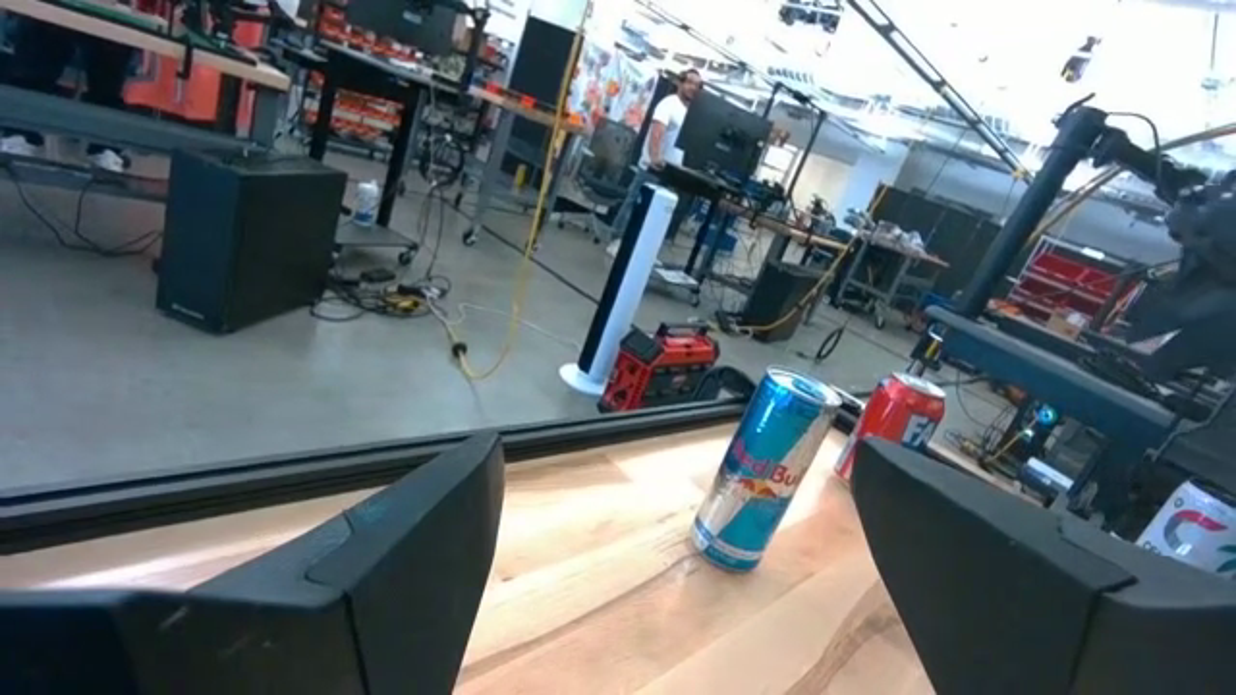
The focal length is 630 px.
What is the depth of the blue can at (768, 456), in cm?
41.8
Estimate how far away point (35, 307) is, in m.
1.794
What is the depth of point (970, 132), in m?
4.501
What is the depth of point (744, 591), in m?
0.400
